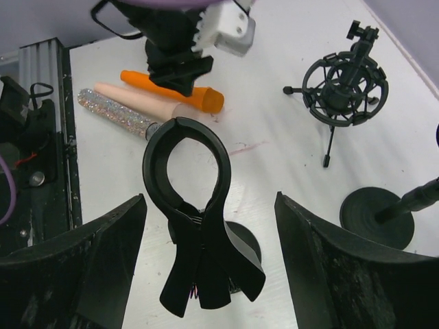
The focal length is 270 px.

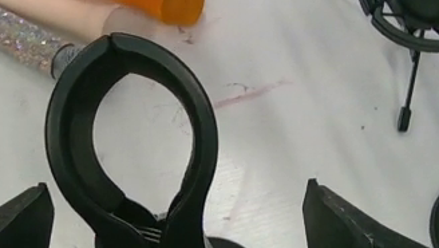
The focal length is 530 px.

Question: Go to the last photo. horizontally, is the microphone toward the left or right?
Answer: right

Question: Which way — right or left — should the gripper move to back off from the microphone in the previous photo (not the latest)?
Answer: left

